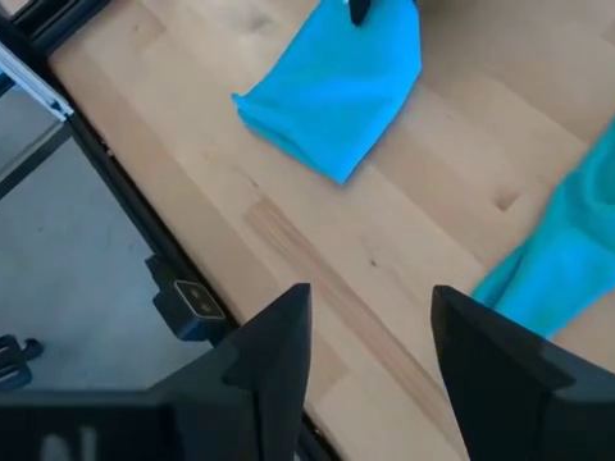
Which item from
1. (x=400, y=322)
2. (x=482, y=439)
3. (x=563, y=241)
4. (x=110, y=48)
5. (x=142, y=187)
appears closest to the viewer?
(x=482, y=439)

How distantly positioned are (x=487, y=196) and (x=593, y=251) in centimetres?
9.4

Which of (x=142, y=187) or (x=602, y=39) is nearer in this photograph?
(x=602, y=39)

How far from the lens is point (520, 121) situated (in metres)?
0.364

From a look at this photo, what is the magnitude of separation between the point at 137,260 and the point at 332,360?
1.239 metres

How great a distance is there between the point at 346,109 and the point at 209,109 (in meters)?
0.163

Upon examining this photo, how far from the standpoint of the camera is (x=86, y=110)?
52.3 cm

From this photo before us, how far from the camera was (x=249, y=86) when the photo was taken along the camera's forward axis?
46.1 centimetres

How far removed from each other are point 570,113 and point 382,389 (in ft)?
0.965

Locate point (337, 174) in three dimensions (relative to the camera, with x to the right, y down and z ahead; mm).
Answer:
(29, -52, 384)

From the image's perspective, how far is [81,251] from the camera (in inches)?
59.93

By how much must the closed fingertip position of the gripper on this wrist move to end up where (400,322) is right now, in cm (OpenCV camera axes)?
(6.0, 5.9, 23.9)

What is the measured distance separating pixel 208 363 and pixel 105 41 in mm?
600

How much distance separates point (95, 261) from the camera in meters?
1.493

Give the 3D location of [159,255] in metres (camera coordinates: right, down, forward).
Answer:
(-0.147, 0.025, 0.429)

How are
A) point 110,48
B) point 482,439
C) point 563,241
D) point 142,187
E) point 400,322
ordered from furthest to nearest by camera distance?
point 110,48 > point 142,187 > point 400,322 > point 563,241 > point 482,439

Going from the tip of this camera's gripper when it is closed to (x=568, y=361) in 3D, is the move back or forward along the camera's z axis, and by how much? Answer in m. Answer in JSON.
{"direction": "back", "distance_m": 0.046}

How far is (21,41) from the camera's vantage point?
542 millimetres

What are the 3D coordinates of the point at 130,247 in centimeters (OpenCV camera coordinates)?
(-60.3, 5.9, 146.8)

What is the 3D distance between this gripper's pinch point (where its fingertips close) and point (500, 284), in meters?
0.251

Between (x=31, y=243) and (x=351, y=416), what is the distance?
1640mm

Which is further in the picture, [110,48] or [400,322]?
[110,48]

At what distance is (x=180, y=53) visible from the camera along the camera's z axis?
1.656 feet

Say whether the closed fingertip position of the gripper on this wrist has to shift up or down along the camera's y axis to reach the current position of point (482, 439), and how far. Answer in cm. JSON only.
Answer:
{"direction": "down", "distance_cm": 2.1}

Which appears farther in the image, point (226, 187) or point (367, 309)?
point (226, 187)

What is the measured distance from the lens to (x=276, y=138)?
41.9 centimetres

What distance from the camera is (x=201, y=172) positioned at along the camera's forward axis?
0.448 metres
